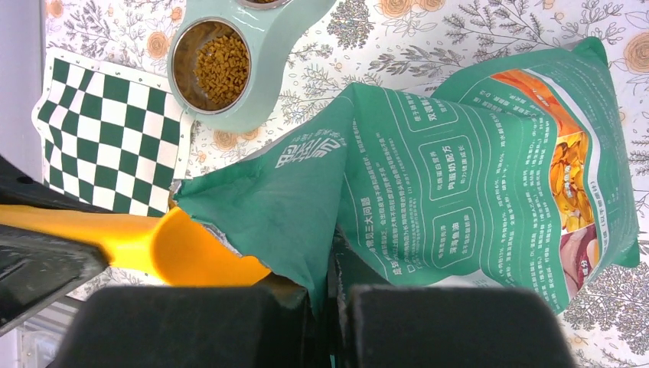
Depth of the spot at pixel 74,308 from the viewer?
~62.2 cm.
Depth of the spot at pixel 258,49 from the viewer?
~39.8 cm.
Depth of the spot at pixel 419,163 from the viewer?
~17.3 cm.
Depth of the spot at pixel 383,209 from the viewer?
~16.7 cm.
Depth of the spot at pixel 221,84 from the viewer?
~44.4 cm.
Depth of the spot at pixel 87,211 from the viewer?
~18.0 cm.
